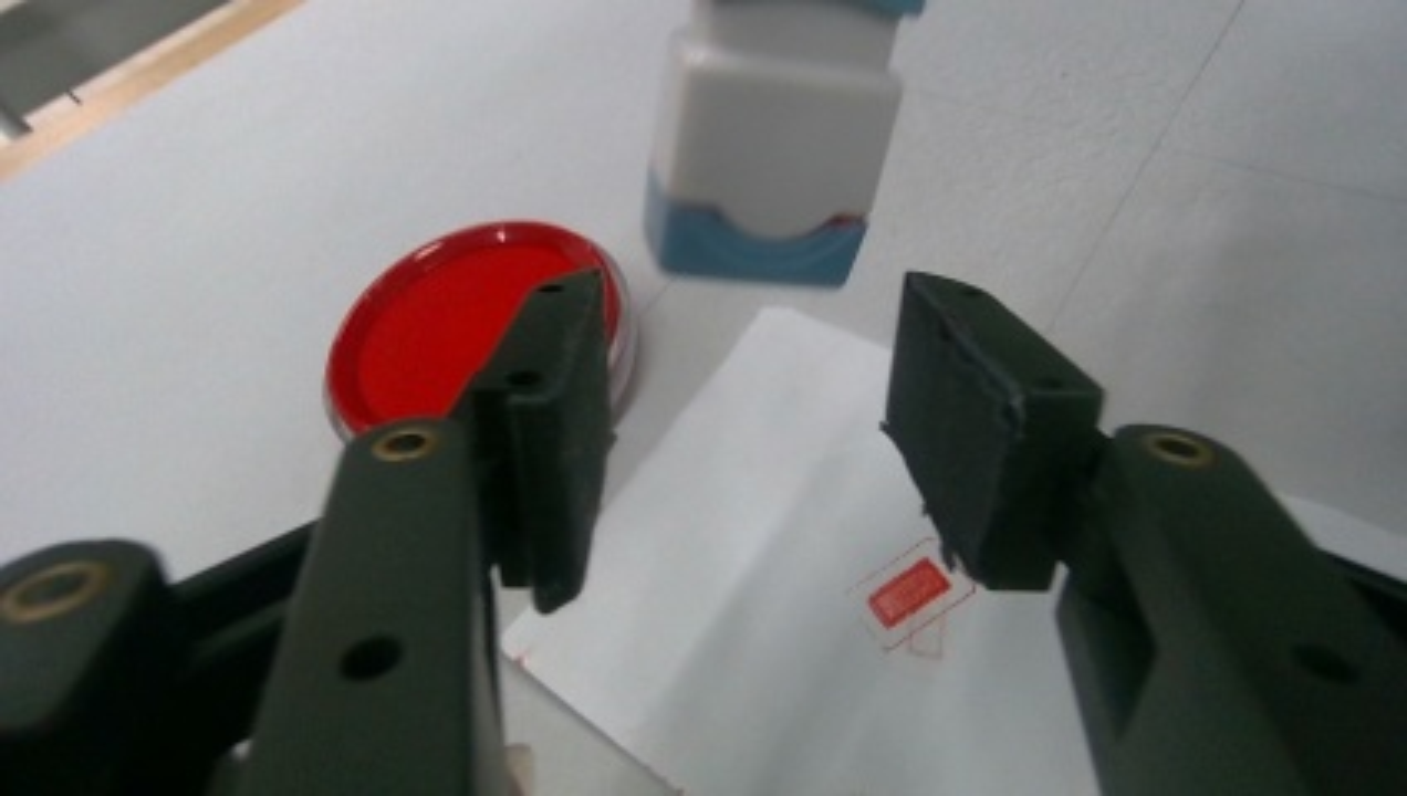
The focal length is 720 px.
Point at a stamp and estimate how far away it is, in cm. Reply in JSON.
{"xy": [771, 150], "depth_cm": 8.0}
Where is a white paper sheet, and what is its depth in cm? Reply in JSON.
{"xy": [748, 548], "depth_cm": 14.9}
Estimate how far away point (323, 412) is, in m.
0.193
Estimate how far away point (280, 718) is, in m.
0.049
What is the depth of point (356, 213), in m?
0.245
